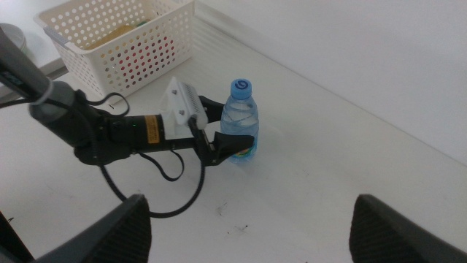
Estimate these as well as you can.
how far in front of the tool tip is the bottle, along the approach
=> 0.372 m
